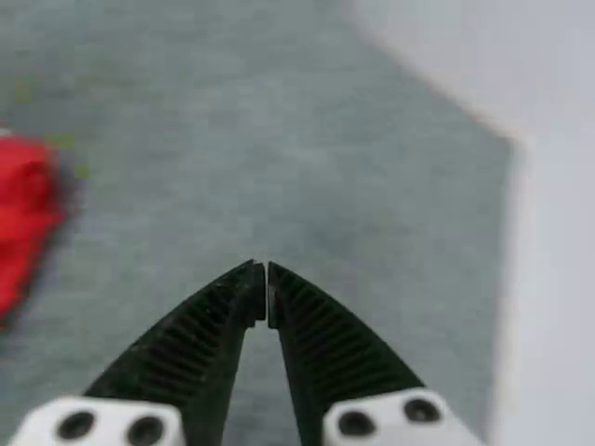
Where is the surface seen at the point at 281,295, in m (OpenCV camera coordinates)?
(-0.003, 0.022, 0.119)

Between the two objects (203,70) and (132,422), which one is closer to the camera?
(132,422)

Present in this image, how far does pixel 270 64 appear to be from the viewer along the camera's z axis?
12.94 inches

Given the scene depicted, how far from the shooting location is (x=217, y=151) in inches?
11.81

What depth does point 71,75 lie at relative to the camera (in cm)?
25.7

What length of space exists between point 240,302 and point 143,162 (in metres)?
0.189

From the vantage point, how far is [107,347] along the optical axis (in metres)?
0.253

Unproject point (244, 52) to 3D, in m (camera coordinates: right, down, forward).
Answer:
(-0.036, -0.124, 0.319)

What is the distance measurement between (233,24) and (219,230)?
15.5cm

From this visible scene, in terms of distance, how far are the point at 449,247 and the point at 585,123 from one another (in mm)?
206

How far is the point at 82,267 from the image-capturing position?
0.821 feet

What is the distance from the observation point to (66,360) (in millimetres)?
242

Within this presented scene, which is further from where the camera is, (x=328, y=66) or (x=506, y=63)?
(x=506, y=63)

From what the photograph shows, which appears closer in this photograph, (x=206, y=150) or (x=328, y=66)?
(x=206, y=150)

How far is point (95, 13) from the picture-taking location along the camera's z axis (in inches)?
10.55

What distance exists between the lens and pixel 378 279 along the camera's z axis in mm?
362

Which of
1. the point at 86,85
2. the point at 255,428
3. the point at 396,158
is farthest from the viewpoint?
the point at 396,158

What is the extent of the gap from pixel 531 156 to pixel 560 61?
115 mm

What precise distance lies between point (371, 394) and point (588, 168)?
45.9cm

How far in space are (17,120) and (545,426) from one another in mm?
492

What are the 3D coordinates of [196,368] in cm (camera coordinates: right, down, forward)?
(-2.0, 3.2, 8.9)

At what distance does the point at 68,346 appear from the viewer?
0.797 ft

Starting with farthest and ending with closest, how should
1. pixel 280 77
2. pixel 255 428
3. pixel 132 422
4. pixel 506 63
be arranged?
pixel 506 63
pixel 280 77
pixel 255 428
pixel 132 422
